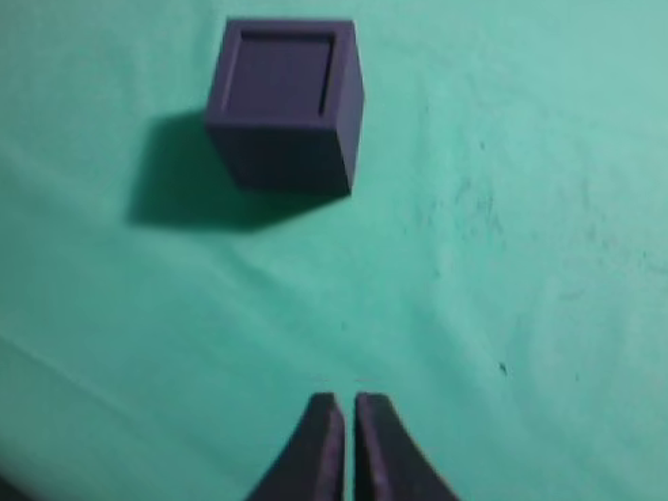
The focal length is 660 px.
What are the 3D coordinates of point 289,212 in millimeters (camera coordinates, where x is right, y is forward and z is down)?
(-30, 454, -26)

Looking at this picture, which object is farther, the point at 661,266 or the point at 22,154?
the point at 22,154

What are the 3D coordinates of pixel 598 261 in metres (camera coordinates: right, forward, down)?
(0.162, 0.408, 0.007)

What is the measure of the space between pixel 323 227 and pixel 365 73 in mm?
128

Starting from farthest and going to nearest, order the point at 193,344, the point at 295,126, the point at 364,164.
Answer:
the point at 364,164 → the point at 193,344 → the point at 295,126

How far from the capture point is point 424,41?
0.496m

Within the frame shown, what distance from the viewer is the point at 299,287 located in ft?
1.416

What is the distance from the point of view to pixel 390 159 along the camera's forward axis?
1.510 ft

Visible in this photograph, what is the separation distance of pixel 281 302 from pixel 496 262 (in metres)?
0.139

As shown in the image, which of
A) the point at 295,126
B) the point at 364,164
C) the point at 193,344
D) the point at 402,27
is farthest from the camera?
the point at 402,27

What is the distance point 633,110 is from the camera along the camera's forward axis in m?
0.445

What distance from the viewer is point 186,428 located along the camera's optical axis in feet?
1.330

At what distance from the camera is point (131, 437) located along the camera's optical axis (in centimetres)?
40.9

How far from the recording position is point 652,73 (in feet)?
1.488

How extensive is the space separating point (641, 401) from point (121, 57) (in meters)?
0.442

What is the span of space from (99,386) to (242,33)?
238mm

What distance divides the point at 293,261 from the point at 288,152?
73mm

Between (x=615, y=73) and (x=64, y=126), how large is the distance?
1.320 ft

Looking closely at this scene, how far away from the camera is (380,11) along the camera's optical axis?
51.4 cm

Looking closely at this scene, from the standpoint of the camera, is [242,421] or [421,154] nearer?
[242,421]

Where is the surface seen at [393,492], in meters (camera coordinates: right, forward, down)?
(0.007, 0.083, 0.030)

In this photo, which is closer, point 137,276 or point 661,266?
point 661,266

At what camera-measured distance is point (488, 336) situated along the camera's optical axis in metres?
0.401
